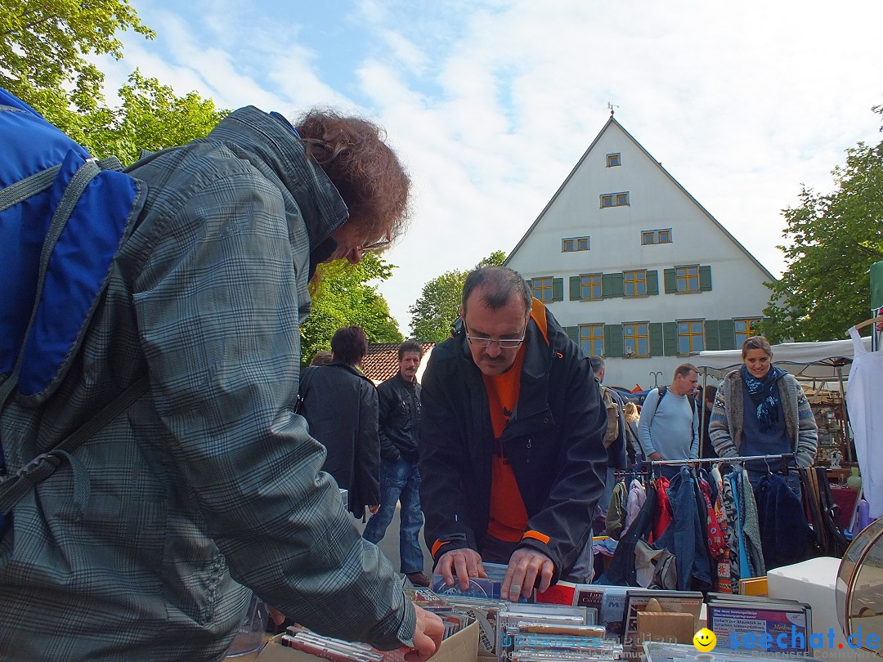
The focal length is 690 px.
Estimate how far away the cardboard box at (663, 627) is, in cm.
178.7
